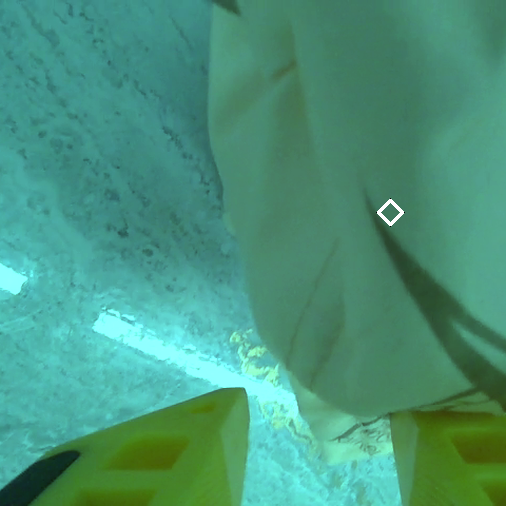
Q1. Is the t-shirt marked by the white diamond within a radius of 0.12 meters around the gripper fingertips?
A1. yes

